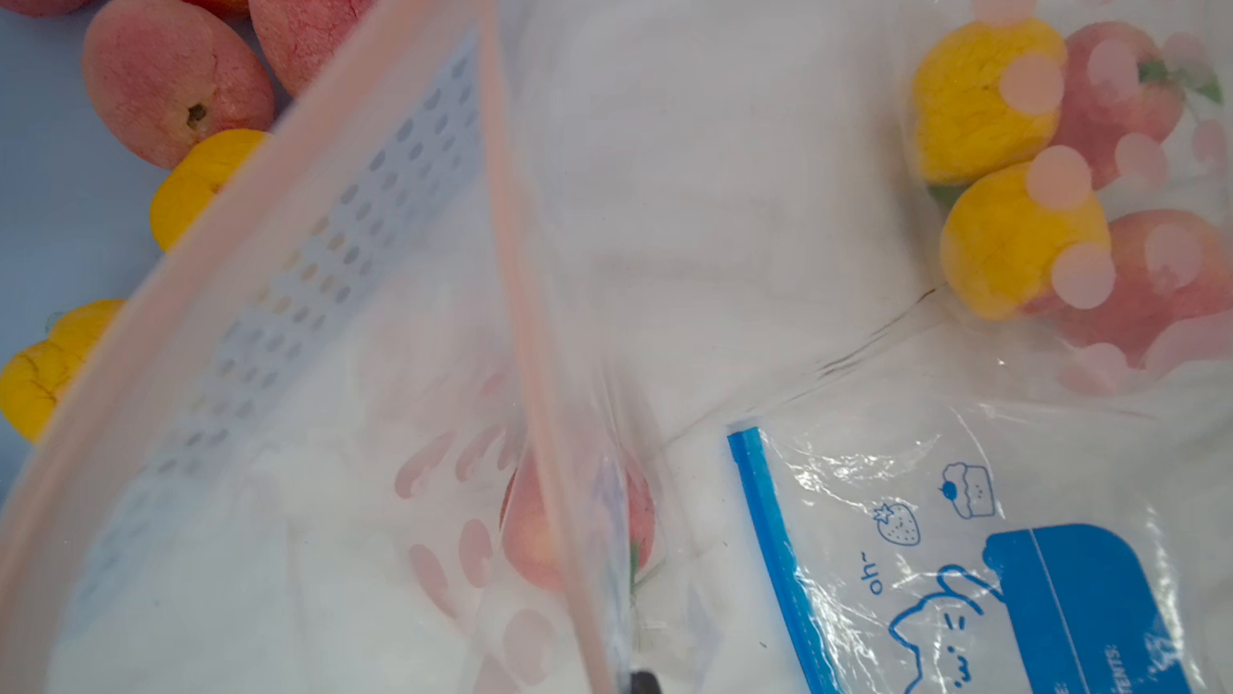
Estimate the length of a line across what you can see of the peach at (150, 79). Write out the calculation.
True size ≈ 6.0 cm
Edges: (93, 104), (243, 41)
Size in pixels = √((243 − 93)² + (104 − 41)²) = 163 px
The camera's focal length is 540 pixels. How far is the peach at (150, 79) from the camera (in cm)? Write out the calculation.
Depth = focal length × true size ÷ size in pixels = 540 × 6.0 ÷ 163 = 19.9 cm
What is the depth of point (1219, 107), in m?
0.243
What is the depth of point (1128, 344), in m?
0.223
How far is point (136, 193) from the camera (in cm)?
24.4
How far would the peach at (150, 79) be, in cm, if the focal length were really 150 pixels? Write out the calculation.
Depth = focal length × true size ÷ size in pixels = 150 × 6.0 ÷ 163 = 5.5 cm
